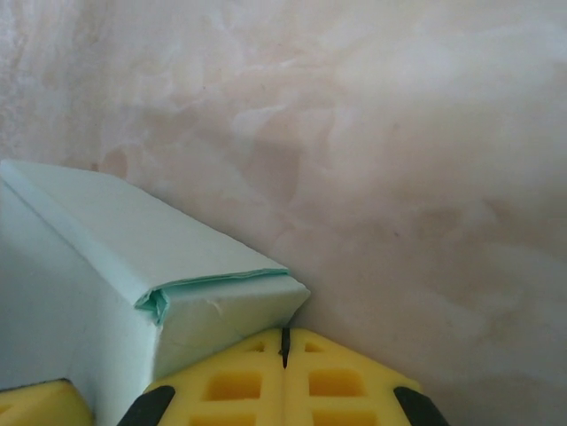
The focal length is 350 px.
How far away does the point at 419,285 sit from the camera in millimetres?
76

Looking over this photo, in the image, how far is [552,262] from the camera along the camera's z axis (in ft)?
0.201

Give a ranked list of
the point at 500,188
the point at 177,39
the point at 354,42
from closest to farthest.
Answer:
the point at 500,188 < the point at 354,42 < the point at 177,39

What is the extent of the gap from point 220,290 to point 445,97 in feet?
0.204

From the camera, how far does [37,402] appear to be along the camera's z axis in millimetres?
65

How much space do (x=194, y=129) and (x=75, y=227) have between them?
6.0 cm

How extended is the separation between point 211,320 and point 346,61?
0.070 m

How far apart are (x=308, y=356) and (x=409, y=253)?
31 millimetres

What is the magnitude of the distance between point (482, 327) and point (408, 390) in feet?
0.066

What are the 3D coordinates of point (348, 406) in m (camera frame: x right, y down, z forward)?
(0.011, 0.032, 0.057)

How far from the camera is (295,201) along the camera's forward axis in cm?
9.7

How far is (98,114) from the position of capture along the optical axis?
0.582 ft

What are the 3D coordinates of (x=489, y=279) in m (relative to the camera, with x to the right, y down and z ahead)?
(0.040, 0.012, 0.067)

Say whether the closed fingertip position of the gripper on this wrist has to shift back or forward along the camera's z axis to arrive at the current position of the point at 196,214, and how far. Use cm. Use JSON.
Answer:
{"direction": "forward", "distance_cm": 3.2}

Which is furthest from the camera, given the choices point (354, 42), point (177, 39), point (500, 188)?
point (177, 39)

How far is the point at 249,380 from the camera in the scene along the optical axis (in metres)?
0.070

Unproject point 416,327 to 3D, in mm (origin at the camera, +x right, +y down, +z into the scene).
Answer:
(29, 24, 76)

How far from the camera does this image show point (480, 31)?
6.9 cm

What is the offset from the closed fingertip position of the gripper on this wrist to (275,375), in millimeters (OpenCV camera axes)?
(-2, -5, -26)

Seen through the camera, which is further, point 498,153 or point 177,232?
point 177,232

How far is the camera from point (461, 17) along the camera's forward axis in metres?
0.071

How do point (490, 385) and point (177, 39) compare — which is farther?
point (177, 39)

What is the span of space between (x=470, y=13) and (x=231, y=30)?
0.244ft

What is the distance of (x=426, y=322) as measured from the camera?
7.4 cm

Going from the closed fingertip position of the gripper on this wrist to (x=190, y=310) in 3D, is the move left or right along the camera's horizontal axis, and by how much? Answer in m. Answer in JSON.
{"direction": "left", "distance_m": 0.018}

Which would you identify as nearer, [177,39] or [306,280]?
[306,280]

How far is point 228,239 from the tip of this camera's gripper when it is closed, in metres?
0.035
